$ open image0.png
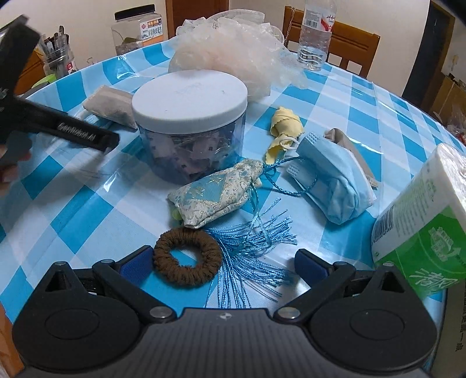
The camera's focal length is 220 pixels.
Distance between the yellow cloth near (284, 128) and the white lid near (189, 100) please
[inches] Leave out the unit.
4.4
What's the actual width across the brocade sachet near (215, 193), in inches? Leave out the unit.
1.3
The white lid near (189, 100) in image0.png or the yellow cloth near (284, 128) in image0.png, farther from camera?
yellow cloth
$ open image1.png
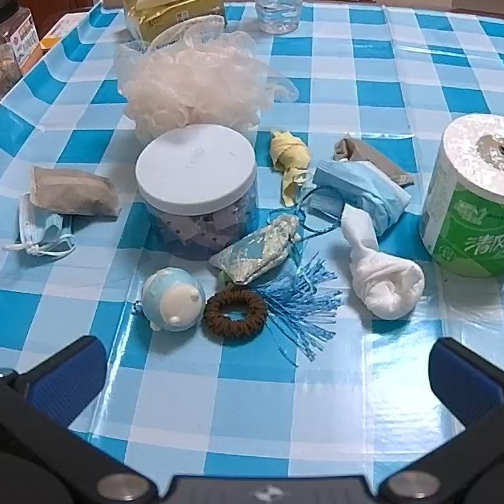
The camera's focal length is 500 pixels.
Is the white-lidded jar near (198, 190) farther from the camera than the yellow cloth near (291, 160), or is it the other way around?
yellow cloth
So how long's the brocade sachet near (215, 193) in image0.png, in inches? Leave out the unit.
2.7
